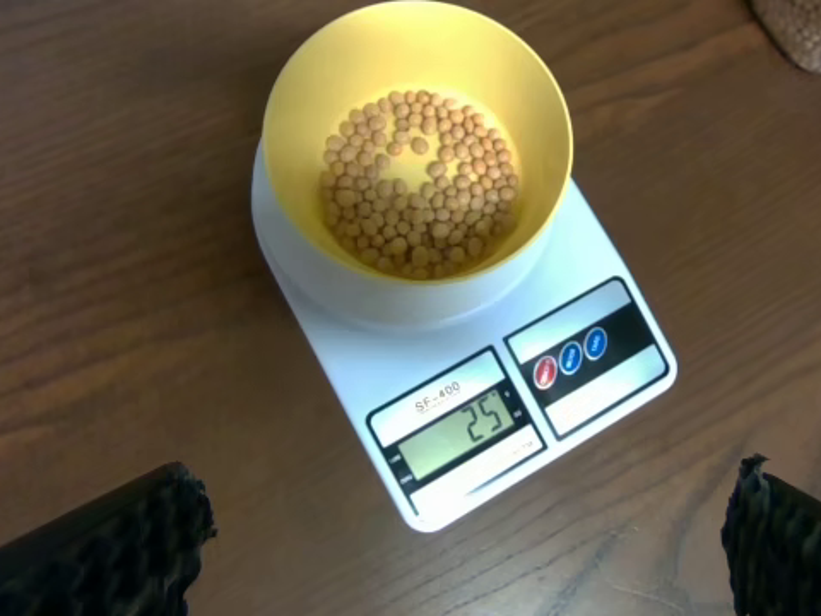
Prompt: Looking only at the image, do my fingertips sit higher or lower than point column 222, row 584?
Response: The fingertips are higher in the image.

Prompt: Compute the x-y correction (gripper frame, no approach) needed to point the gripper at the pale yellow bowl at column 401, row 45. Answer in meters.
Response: Move the gripper 0.030m to the left and 0.069m up.

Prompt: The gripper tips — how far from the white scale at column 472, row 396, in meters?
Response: It's 0.162m.

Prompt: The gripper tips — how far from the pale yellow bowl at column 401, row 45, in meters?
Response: It's 0.205m.

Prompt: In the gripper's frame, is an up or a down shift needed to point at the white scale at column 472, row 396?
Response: To aim directly at the white scale at column 472, row 396, the end effector must shift, in its own frame, down.

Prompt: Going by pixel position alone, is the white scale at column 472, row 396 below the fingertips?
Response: No.

